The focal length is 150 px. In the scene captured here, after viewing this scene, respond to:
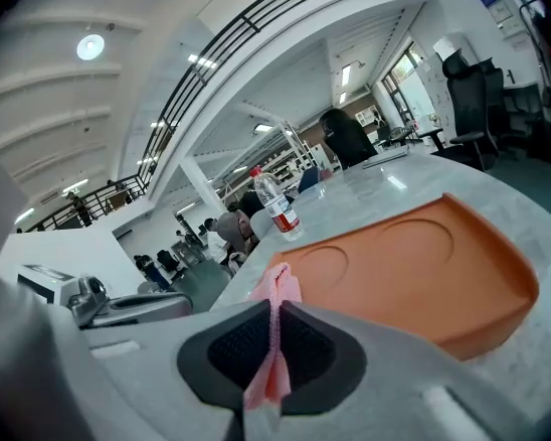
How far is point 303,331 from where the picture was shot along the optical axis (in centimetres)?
7.0

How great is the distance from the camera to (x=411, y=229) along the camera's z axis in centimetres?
12.3

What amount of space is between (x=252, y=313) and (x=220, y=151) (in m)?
4.97

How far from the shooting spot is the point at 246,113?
116.18 inches

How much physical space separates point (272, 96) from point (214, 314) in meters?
4.07

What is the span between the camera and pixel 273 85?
2526 mm

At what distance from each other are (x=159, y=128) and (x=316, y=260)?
459.8 cm

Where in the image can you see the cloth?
(280, 286)

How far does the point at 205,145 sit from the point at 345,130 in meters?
3.50

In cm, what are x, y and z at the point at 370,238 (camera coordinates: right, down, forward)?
(10.6, 1.9, 15.2)

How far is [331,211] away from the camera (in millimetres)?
455

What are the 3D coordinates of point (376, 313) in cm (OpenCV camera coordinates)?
(7.1, 6.5, 8.4)

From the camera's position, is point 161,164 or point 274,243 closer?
point 274,243

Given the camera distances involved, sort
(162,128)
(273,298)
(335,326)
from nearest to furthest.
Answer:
(335,326), (273,298), (162,128)

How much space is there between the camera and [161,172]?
10.479 ft

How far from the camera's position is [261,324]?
8.3 centimetres

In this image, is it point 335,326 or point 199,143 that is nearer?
point 335,326

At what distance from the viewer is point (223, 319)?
0.221 feet
